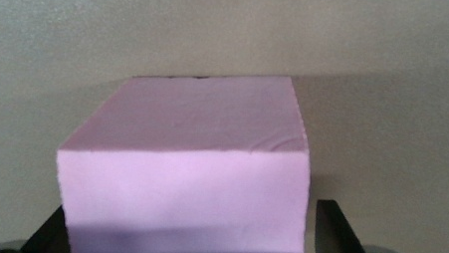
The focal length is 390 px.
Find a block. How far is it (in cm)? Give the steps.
Location: (185, 175)
Opposite edges: (61, 192), (308, 192)
Span in the image = 308 - 61 = 247 px
Real span ≈ 6.2 cm
Distance = focal length * real span / span in the image = 390 * 6.2 / 247 = 9.8 cm
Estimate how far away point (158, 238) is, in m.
0.100
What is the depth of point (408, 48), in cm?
13.9
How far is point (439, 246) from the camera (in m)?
0.163
